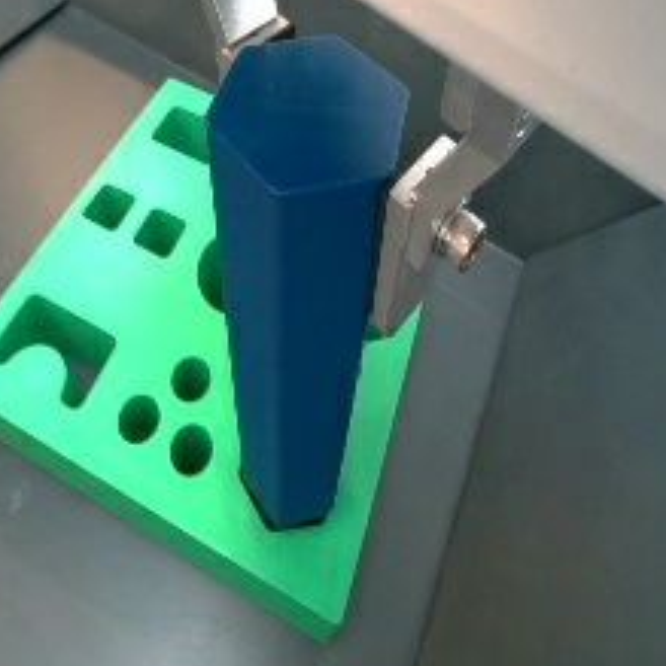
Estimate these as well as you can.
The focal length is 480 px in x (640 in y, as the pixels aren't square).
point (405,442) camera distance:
0.317 meters
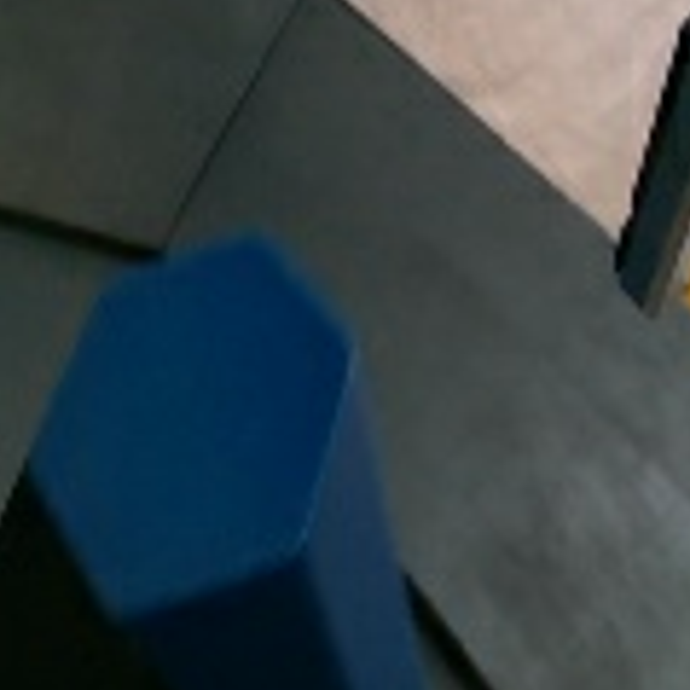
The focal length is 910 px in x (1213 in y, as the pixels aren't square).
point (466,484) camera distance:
0.431 meters
